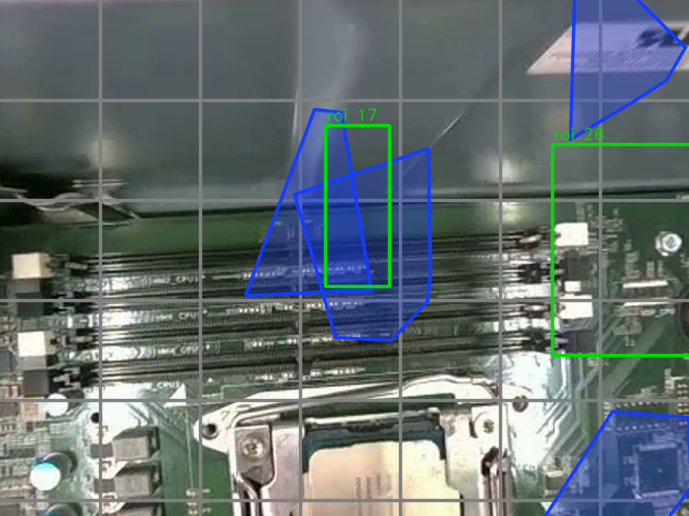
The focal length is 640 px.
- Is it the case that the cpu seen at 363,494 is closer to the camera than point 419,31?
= No
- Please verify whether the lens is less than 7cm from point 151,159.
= No
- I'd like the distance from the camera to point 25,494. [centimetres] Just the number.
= 18.0
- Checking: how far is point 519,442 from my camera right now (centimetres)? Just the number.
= 19.5
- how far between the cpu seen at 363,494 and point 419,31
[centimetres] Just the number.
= 14.0
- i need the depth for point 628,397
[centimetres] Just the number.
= 20.0
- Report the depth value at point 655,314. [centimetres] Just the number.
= 20.3
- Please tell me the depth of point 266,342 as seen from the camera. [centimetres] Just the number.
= 18.9
